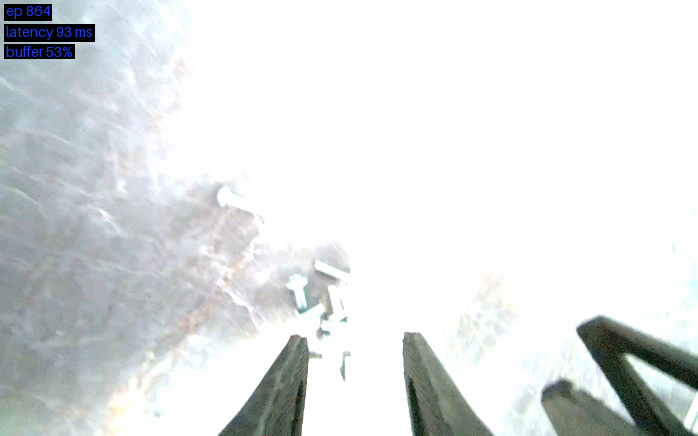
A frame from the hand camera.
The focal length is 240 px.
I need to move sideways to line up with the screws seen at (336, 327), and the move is 0.9cm to the left.
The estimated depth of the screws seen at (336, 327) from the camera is 13.3cm.
